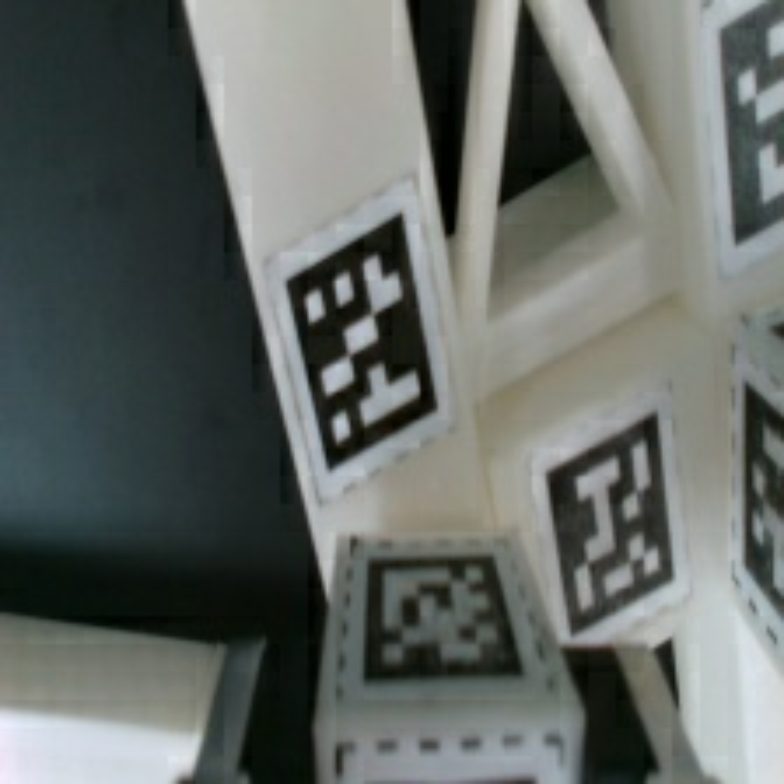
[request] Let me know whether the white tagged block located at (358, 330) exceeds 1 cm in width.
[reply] Yes.
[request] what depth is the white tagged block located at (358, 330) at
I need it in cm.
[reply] About 9.0 cm.
